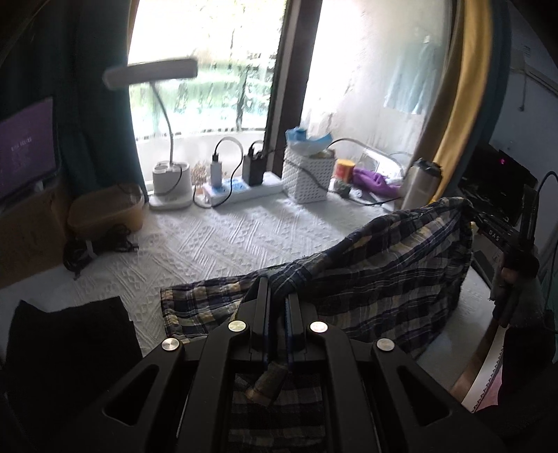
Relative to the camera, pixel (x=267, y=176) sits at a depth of 0.531 m.
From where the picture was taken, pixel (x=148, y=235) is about 0.342 m away.
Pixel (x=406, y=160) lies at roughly 0.755 m from the camera.
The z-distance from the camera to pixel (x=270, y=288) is 0.107 m.
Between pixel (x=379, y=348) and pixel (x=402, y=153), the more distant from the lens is pixel (x=402, y=153).
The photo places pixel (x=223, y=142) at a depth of 0.497 m.
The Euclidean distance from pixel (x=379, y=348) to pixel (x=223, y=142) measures 0.538 m.
